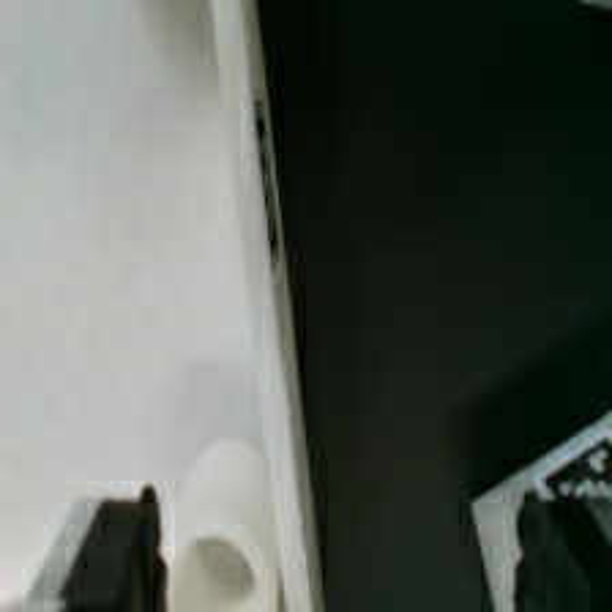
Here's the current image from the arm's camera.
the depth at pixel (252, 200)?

The depth is 9.9cm.

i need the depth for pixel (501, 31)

12.1cm, roughly.

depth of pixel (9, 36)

Somewhere near 12.0cm.

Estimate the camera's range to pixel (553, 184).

The depth is 12.7cm.

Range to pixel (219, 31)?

The depth is 9.5cm.

